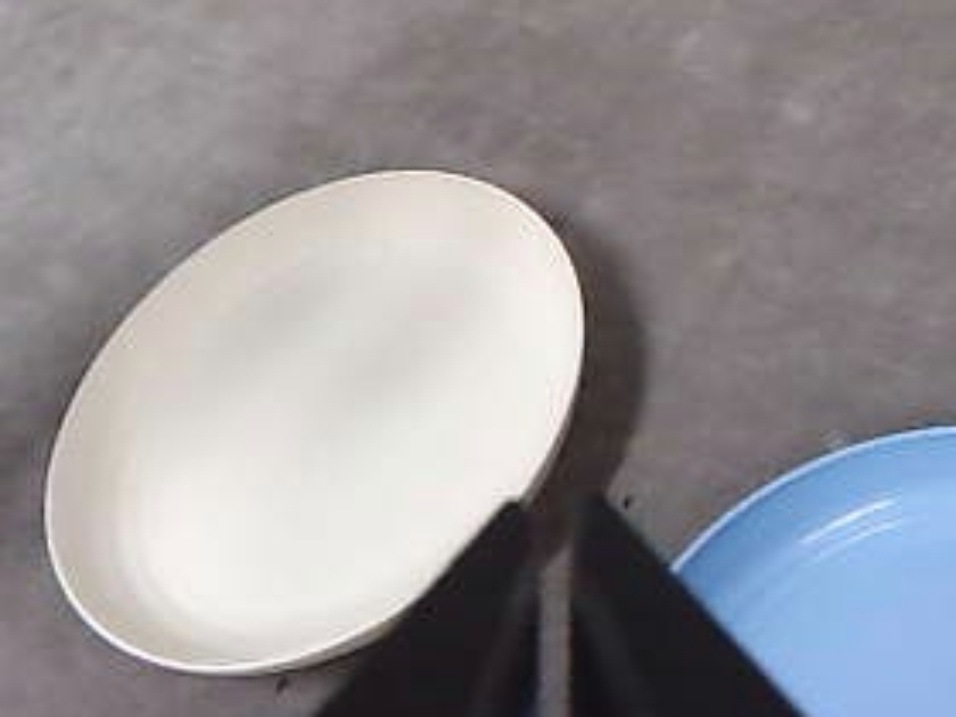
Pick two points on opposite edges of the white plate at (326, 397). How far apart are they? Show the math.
True size: about 19.9 cm
Edges: (97, 626), (525, 209)
Size in the image = sqrt((525 - 97)^2 + (626 - 209)^2) = 598 px
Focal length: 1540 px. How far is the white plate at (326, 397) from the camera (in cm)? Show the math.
Depth = focal length * true size / size in the image = 1540 * 19.9 / 598 = 51.2 cm
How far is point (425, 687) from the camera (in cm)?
9.0
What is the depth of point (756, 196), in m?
0.547
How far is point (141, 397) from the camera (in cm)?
57.8
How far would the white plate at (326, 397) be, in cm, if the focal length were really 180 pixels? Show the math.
Depth = focal length * true size / size in the image = 180 * 19.9 / 598 = 6.0 cm
